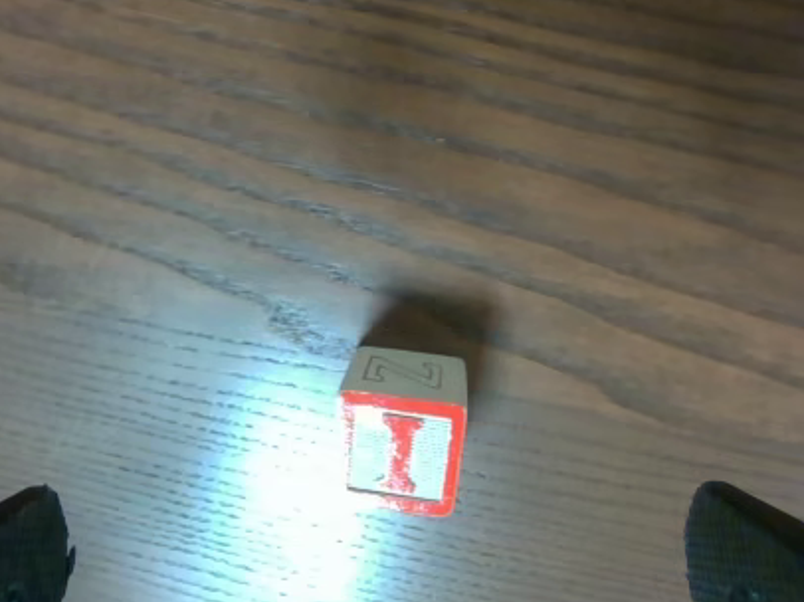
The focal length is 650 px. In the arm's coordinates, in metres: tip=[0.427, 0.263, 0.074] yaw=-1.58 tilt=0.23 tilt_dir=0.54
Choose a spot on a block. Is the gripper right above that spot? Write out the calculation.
Block: at (404, 395)
Going straight down, the gripper lands at: (395, 399)
Offset right in the image ≈ 0.002 m
Offset up in the image ≈ 0.001 m
Image right, in the arm's axes = (cos(yaw), sin(yaw)) = (cos(-1.58), sin(-1.58)) = (-0.009, -1.000)
Image up, in the arm's axes = (-sin(yaw), cos(yaw)) = (1.000, -0.009)
Move = offset right × image right + offset up × image up = 0.002 × (-0.009, -1.000) + 0.001 × (1.000, -0.009) = (0.001, -0.002) m
Goal = tip + move = (0.427, 0.263) + (0.001, -0.002) = (0.428, 0.261) m
Length of the move = √(0.001² + (-0.002)²) = 0.002 m
Lined up (within 0.02 m)? 0.002 < 0.02, so yes
